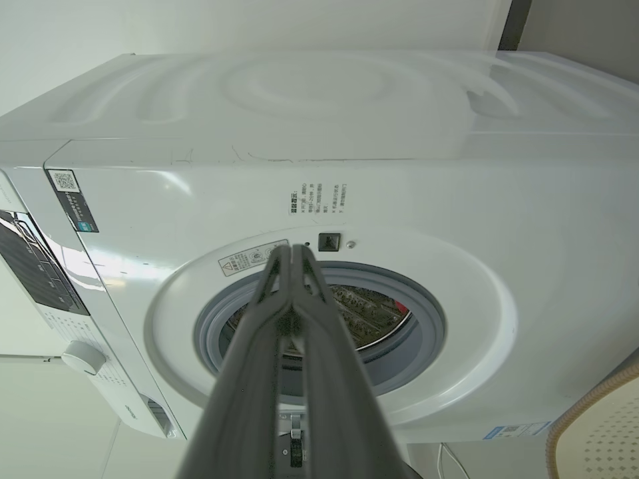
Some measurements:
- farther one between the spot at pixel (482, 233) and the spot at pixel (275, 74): The spot at pixel (275, 74)
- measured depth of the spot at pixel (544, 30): 69.3 cm
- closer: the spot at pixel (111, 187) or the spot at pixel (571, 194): The spot at pixel (111, 187)
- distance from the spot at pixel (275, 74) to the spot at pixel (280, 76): 1.3 cm
